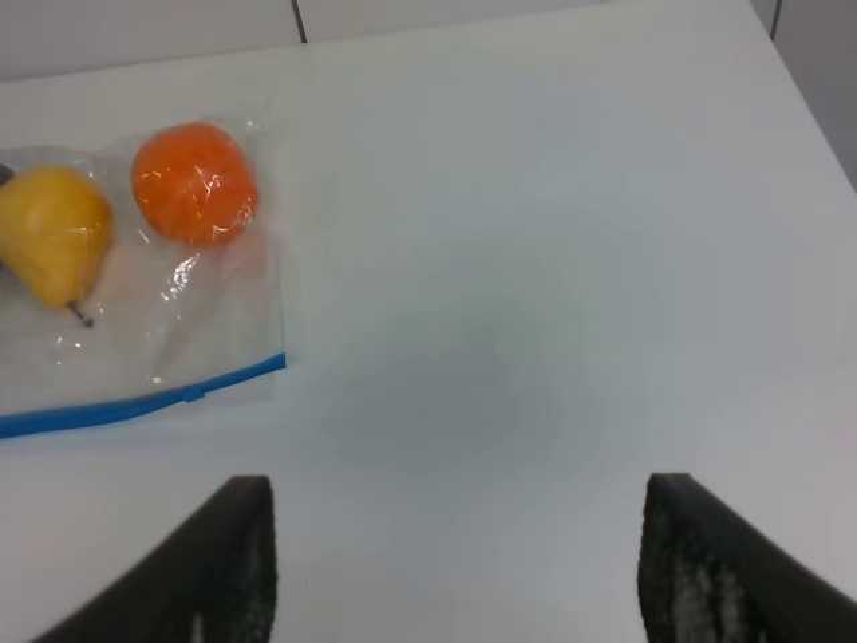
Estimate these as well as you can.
The yellow fruit @ x=55, y=213: move left or right to align with the gripper? right
Which is it in the photo: is the blue strip up or down from the orange @ x=194, y=186? down
Going from the bag @ x=141, y=271 to the blue strip @ x=19, y=425, what are the camera-frame left/right, up/down and forward/back distances? left 48 mm, then down 90 mm, then back 56 mm
